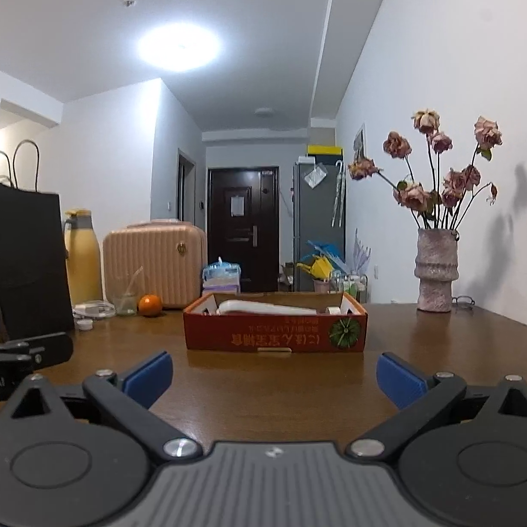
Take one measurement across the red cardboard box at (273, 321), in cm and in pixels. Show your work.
Actual size ≈ 32.4 cm
Opposite edges: (183, 321), (366, 322)
Apparent size = √((366 − 183)² + (322 − 321)²) = 183 px
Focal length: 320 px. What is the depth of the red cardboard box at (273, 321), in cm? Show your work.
Distance = focal length × actual size / apparent size = 320 × 32.4 / 183 = 56.7 cm
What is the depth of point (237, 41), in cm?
223.1
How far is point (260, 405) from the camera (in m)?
0.36
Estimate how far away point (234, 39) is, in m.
2.19
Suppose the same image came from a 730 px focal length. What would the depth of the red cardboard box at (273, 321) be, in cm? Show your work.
Distance = focal length × actual size / apparent size = 730 × 32.4 / 183 = 129.2 cm
